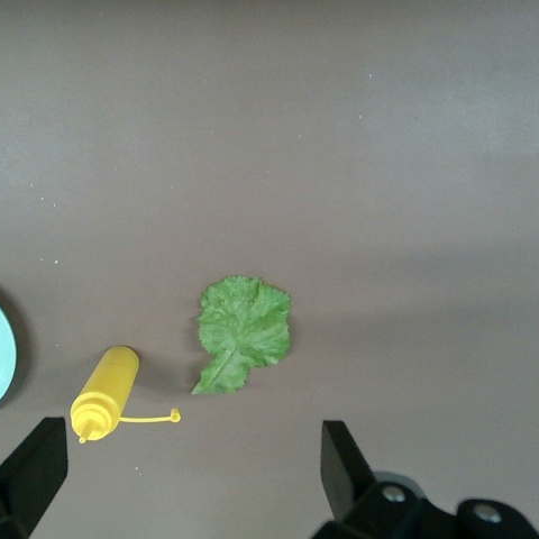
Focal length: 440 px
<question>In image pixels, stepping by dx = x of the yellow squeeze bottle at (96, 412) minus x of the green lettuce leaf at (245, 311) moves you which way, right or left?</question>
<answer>Left.</answer>
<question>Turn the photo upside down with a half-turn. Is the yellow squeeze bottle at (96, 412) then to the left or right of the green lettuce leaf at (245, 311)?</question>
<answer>Right.</answer>
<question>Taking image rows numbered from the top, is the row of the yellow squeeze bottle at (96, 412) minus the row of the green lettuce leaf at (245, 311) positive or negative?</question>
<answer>Positive.</answer>
